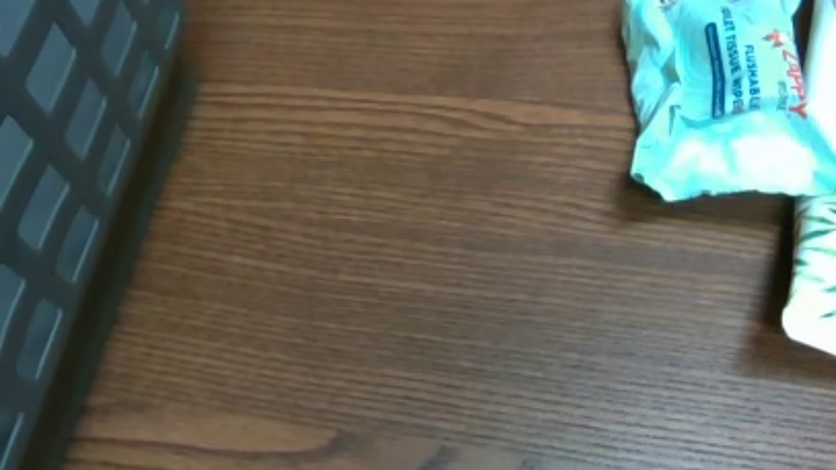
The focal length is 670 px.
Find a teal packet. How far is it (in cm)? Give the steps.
Location: (725, 139)
Opposite edges: (630, 88), (802, 78)
Apparent span = sqrt((802 - 630)^2 + (88 - 78)^2) = 172 px
True span: about 6.8 cm
Distance = focal length * true span / apparent span = 670 * 6.8 / 172 = 26.5 cm
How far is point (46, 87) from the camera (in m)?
0.201
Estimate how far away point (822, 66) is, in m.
0.263
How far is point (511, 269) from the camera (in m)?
0.271
